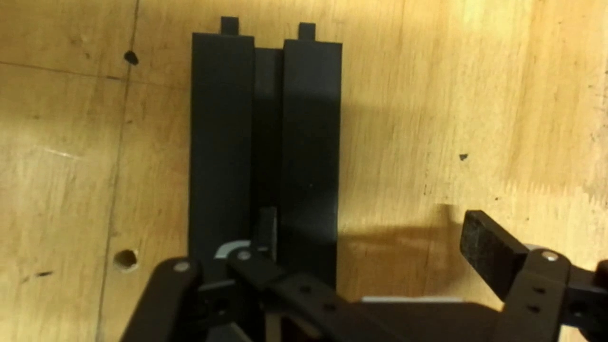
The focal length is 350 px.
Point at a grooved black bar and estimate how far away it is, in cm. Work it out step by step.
Location: (313, 57)
Edges: (281, 162), (338, 163)
Span in the image = sqrt((338 - 281)^2 + (163 - 162)^2) = 57 px
Actual span ≈ 2.5 cm
Depth = focal length * actual span / span in the image = 350 * 2.5 / 57 = 15.4 cm
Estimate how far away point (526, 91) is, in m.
0.179
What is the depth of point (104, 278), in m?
0.155
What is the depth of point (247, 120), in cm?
14.9
